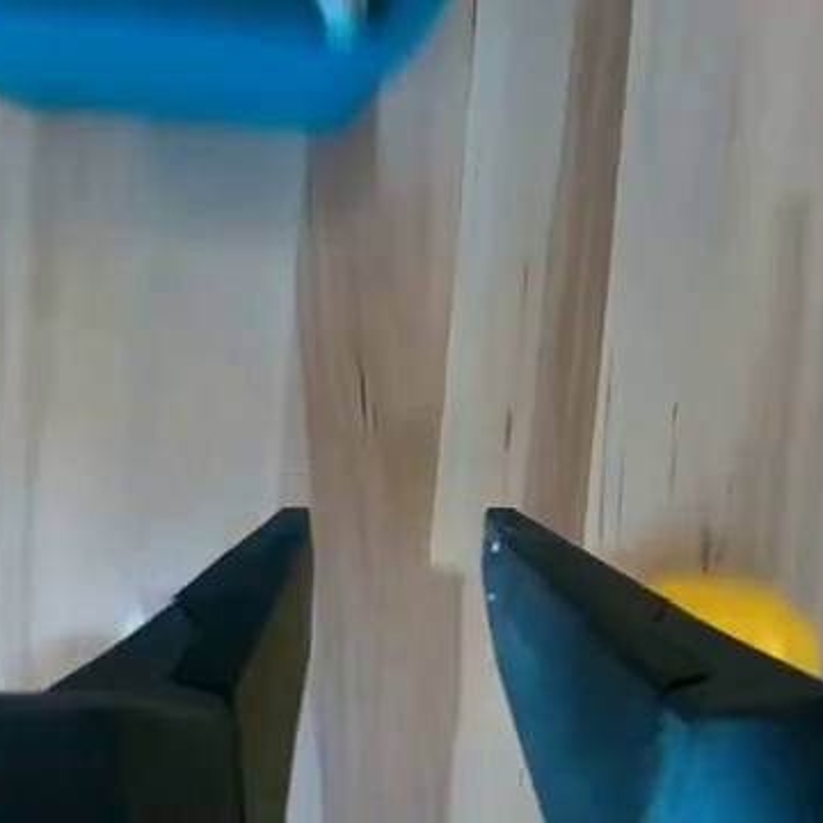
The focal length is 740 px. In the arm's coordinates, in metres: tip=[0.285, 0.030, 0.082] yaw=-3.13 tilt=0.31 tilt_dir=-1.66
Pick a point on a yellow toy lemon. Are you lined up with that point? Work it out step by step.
Yellow toy lemon: at (741, 606)
Spot straight below the gripper: (365, 472)
Offset right in the image ≈ 0.094 m
Offset up in the image ≈ -0.032 m
Image right, in the arm's axes = (cos(yaw), sin(yaw)) = (cos(-3.13), sin(-3.13)) = (-1.000, -0.012)
Image up, in the arm's axes = (-sin(yaw), cos(yaw)) = (0.012, -1.000)
Move = offset right × image right + offset up × image up = 0.094 × (-1.000, -0.012) + (-0.032) × (0.012, -1.000) = (-0.094, 0.031) m
Goal = tip + move = (0.285, 0.030) + (-0.094, 0.031) = (0.191, 0.061) m
Distance to move = √((-0.094)² + 0.031²) = 0.099 m
Lined up (within 0.02 m)? 0.099 ≥ 0.02, so no
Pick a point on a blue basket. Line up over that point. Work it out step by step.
Blue basket: at (229, 60)
Spot straight below the gripper: (365, 472)
Offset right in the image ≈ -0.030 m
Offset up in the image ≈ 0.089 m
Image right, in the arm's axes = (cos(yaw), sin(yaw)) = (cos(-3.13), sin(-3.13)) = (-1.000, -0.012)
Image up, in the arm's axes = (-sin(yaw), cos(yaw)) = (0.012, -1.000)
Move = offset right × image right + offset up × image up = -0.030 × (-1.000, -0.012) + 0.089 × (0.012, -1.000) = (0.031, -0.089) m
Goal = tip + move = (0.285, 0.030) + (0.031, -0.089) = (0.316, -0.059) m
Distance to move = √(0.031² + (-0.089)²) = 0.094 m
Already lined up (within 0.02 m)? 0.094 ≥ 0.02, so no
